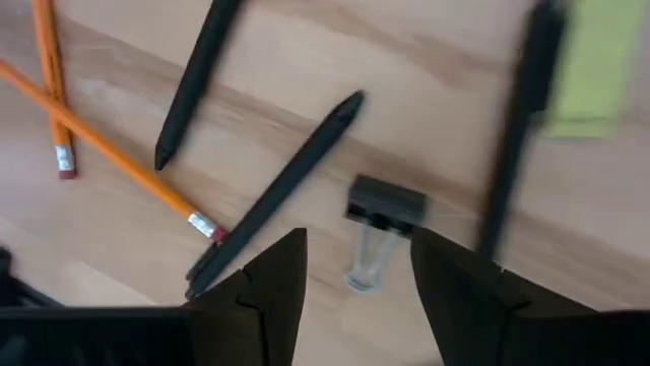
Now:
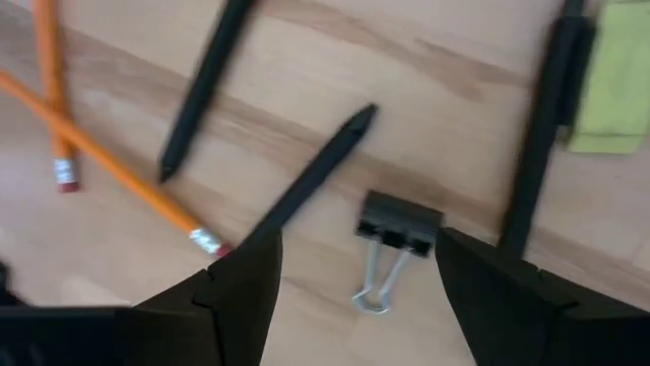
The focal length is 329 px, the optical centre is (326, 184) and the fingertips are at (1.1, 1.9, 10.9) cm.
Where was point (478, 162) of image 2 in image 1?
[462, 147]
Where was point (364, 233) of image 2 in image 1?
[353, 216]
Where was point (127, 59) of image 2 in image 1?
[123, 48]
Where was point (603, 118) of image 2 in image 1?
[578, 103]
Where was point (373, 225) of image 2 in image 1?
[361, 208]
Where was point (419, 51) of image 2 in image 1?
[407, 41]
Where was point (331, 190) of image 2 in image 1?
[321, 175]
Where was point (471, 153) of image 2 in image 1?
[455, 138]
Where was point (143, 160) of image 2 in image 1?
[142, 148]
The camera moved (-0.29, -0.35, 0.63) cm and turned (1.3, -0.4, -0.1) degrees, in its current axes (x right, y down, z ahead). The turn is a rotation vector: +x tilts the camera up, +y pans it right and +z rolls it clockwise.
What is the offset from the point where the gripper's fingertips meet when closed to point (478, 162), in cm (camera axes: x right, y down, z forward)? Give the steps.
Same point in image 1: (462, 147)
Lens distortion: small
With the camera's turn undone = (462, 147) rotated by (-1.3, 0.4, 0.1) degrees = (464, 155)
Disparity in x = 464 - 478 = -14 px
Pixels from centre = 464 - 326 = 138 px
Depth = (focal length · move right - pixels from centre · move ahead) / disparity = (329 · (-0.29) - 138 · 0.63) / (-14) = (-95.41 - 86.94) / (-14) = -182.35 / (-14) = 13.0 cm
Right of the camera = (x - centre x) · depth / focal length = (478 - 326) · 13.0 / 329 = 6.0 cm
Down from the camera = (y - centre y) · depth / focal length = (162 - 184) · 13.0 / 329 = -0.9 cm
From the fingertips = (right, down, depth) - fingertips = (6.0, -0.9, 13.0) - (1.1, 1.9, 10.9) = (4.9, -2.8, 2.1) cm
Between the fingers? no
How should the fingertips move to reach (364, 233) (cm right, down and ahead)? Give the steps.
Same point in image 1: (353, 216)
Lens distortion: small
With the camera's turn undone = (353, 216) rotated by (-1.3, 0.4, 0.1) degrees = (355, 224)
Disparity in x = 355 - 364 = -9 px, too small to triangulate
Estimated depth ≈ 14.2 cm
Right of the camera = (x - centre x) · depth / focal length = (364 - 326) · 14.2 / 329 = 1.6 cm
Down from the camera = (y - centre y) · depth / focal length = (233 - 184) · 14.2 / 329 = 2.1 cm
From the fingertips = (right, down, depth) - fingertips = (1.6, 2.1, 14.2) - (1.1, 1.9, 10.9) = (0.5, 0.2, 3.3) cm
Between the fingers? no
